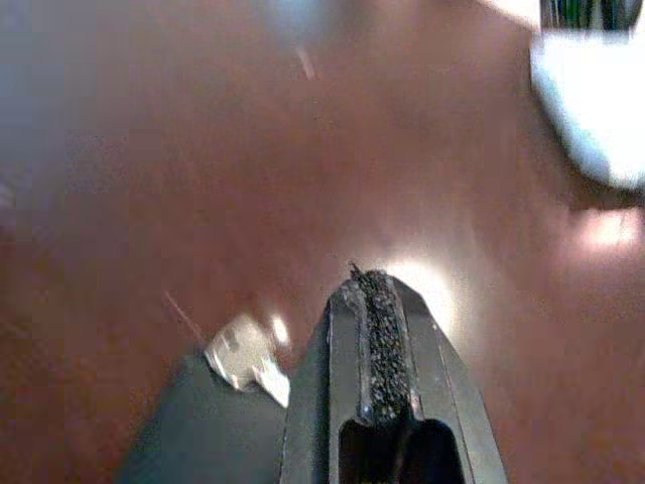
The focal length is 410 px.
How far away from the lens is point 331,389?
2.69 inches

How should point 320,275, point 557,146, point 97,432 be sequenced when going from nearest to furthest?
point 97,432, point 320,275, point 557,146

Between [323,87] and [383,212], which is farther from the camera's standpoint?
[323,87]

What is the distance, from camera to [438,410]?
2.62 inches

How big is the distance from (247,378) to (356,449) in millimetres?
86

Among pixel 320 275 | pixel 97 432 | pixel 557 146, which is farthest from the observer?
pixel 557 146

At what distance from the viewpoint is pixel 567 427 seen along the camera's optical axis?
0.460 ft

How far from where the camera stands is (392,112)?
0.247m

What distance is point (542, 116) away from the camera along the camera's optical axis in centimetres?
24.9

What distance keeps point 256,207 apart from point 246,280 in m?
0.041

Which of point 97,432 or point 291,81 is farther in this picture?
point 291,81

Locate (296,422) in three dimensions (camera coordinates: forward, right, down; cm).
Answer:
(6.5, -0.4, 3.0)

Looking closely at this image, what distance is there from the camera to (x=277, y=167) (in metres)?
0.213

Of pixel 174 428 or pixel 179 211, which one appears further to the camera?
pixel 179 211

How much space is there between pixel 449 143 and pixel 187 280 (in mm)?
161

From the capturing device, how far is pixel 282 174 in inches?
8.28

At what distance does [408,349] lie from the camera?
0.077m

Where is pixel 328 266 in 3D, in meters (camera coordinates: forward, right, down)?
(0.178, 0.003, 0.013)

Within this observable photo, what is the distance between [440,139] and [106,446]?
8.37 inches

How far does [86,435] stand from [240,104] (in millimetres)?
187

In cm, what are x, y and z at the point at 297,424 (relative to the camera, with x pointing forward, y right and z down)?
(6.4, -0.4, 3.0)

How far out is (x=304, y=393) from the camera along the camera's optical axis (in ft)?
0.226
